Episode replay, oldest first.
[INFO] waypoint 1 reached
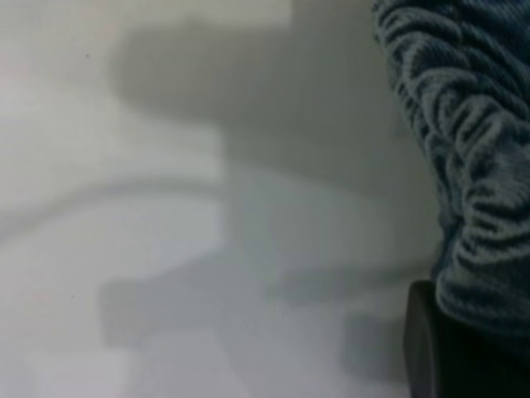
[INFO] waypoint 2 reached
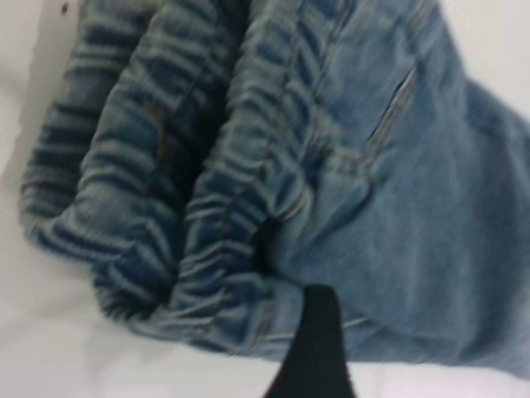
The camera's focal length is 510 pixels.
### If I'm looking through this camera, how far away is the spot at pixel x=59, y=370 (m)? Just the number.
0.137

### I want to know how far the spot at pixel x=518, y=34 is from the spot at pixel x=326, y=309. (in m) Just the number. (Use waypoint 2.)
0.254

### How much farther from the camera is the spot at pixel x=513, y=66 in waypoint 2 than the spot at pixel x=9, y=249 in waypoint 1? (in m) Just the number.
0.150

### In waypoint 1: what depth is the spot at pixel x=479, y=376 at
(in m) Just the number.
0.088

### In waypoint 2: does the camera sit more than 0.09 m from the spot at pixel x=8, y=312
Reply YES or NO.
YES

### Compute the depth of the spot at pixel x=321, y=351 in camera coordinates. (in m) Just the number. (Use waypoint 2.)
0.095

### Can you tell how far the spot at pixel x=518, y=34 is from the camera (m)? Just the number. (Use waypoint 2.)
0.294

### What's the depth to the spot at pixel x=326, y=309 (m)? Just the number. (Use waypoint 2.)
0.111

